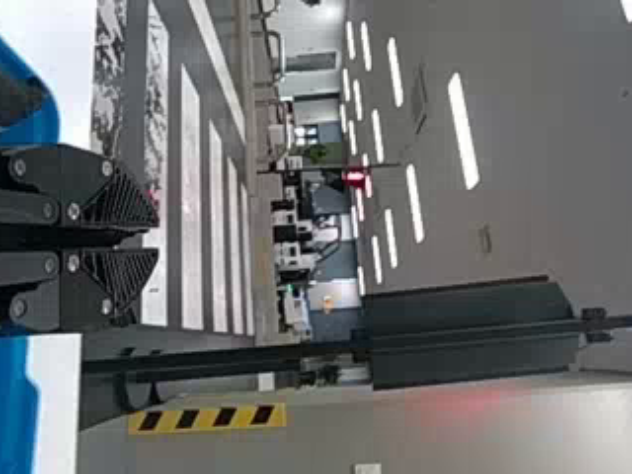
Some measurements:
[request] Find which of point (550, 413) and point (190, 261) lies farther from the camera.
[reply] point (190, 261)
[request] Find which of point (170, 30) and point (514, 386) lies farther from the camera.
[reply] point (170, 30)
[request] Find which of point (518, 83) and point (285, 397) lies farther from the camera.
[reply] point (518, 83)
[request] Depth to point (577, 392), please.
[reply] ~2.09 metres
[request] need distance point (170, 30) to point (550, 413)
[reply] ~3.61 metres
